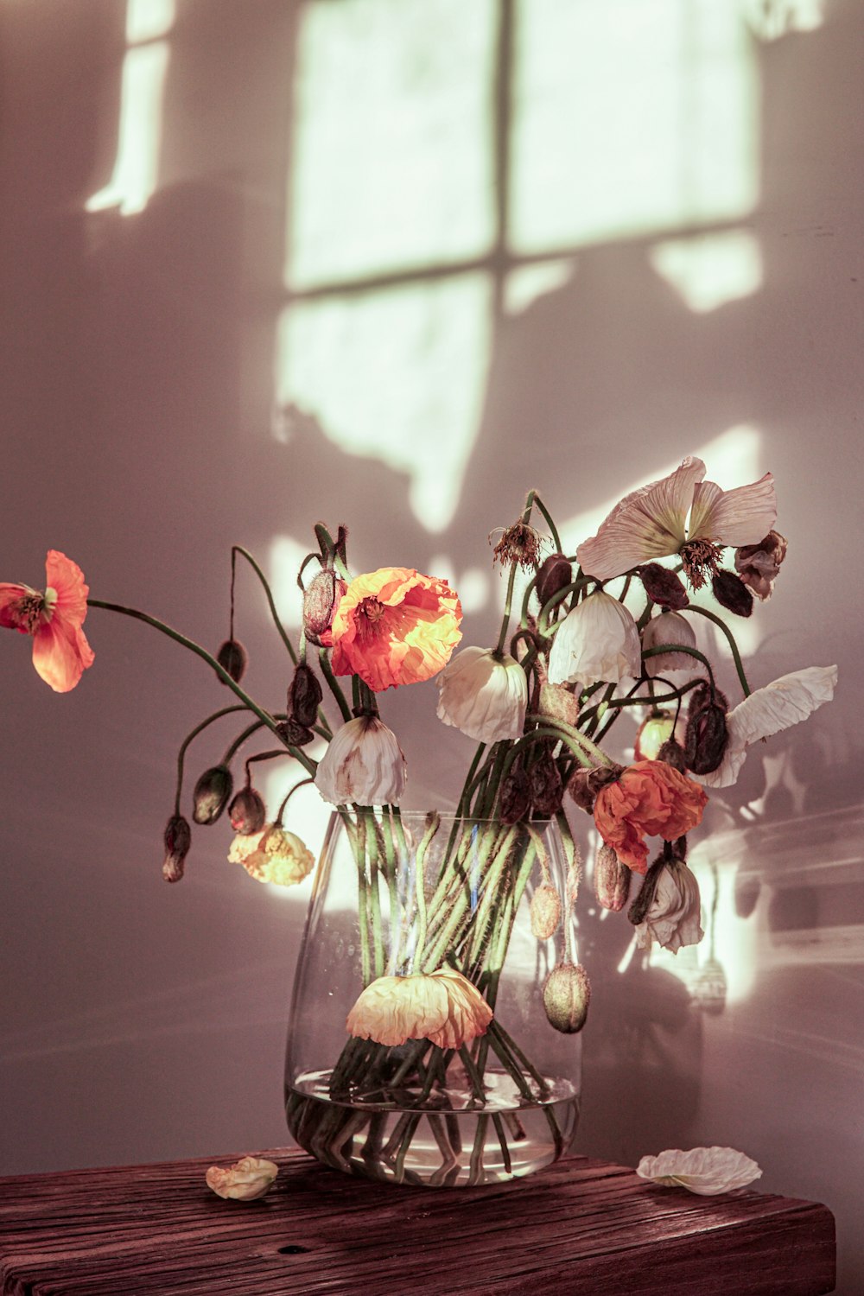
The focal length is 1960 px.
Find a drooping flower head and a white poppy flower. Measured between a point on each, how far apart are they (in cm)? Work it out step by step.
Drooping flower head: pixel (672, 525), depth ~ 110.1 cm
White poppy flower: pixel (771, 715), depth ~ 112.1 cm
Offset in the image plane ~ 12.2 cm
Depth offset = 112.1 - 110.1 = 2.0 cm
Straight-line distance = sqrt(offset in the image plane**2 + depth offset**2) = sqrt(12.2**2 + 2.0**2) = 12.4 cm
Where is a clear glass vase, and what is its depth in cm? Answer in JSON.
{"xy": [417, 936], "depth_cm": 117.4}
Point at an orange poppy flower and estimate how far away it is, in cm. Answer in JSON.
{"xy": [396, 627], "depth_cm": 109.9}
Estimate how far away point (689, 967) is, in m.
1.337
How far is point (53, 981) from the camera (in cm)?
173.8
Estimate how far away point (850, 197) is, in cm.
132.0
